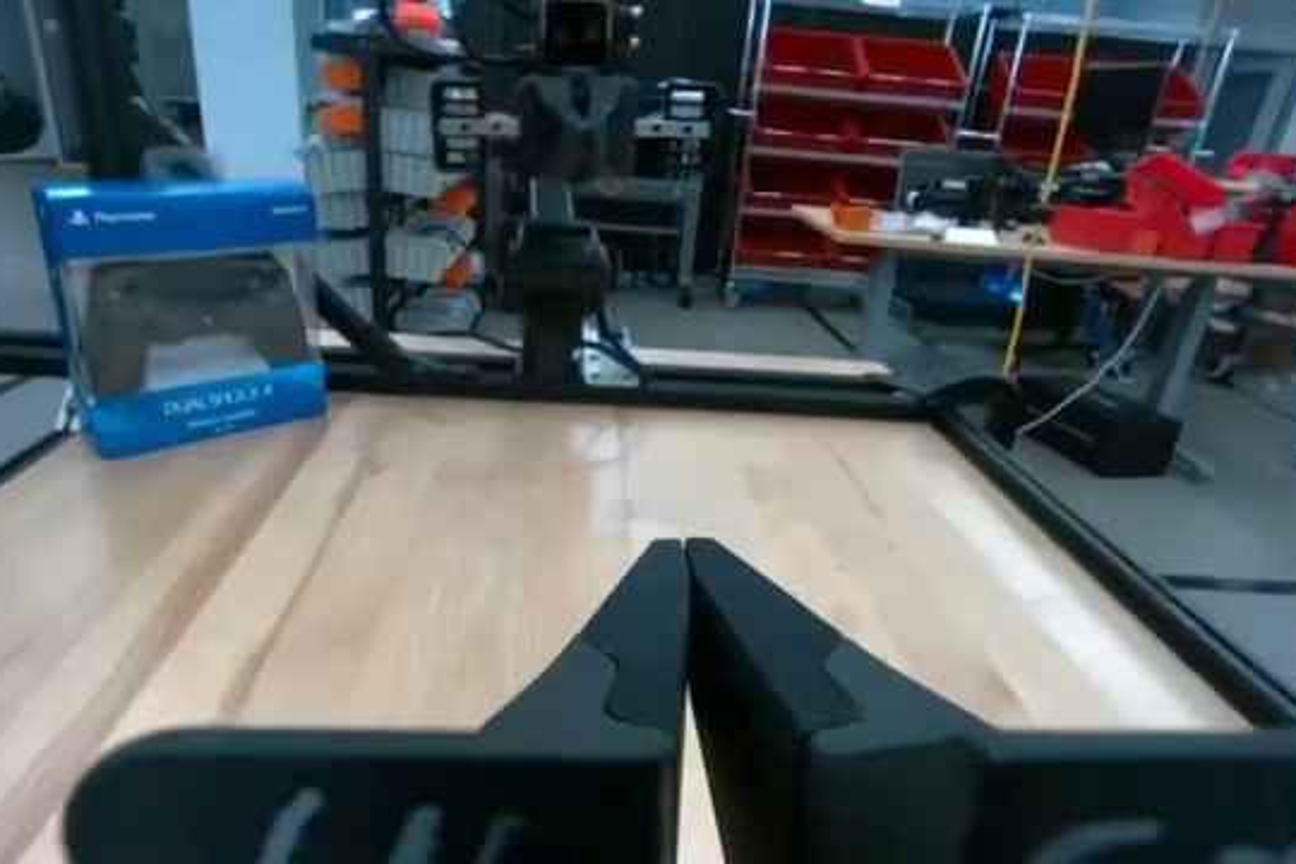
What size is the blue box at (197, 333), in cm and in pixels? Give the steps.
Actual size ≈ 17.9 cm
Edge pixels: (171, 186), (215, 432)
Size in the image = √((215 − 171)² + (432 − 186)²) = 250 px
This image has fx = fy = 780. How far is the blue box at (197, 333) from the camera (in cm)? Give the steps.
Depth = focal length × actual size / size in the image = 780 × 17.9 / 250 = 55.8 cm
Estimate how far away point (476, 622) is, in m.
0.408
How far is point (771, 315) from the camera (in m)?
4.176
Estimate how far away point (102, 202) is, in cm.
48.8
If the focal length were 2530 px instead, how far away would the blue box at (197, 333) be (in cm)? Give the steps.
Depth = focal length × actual size / size in the image = 2530 × 17.9 / 250 = 181.1 cm
